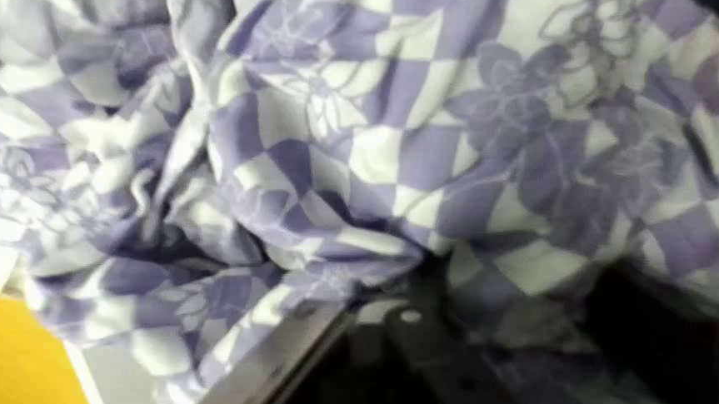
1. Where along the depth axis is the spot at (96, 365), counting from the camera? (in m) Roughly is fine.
It's roughly 0.25 meters from the lens.
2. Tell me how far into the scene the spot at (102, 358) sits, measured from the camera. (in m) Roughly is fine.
0.25 meters or so.
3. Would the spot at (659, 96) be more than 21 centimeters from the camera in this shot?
No.
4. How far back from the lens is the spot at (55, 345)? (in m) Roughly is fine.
0.57 meters from the camera.
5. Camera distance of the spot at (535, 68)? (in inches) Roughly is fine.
4 inches from the camera.
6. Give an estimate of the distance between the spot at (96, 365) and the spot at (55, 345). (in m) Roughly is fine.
The distance is about 0.37 meters.
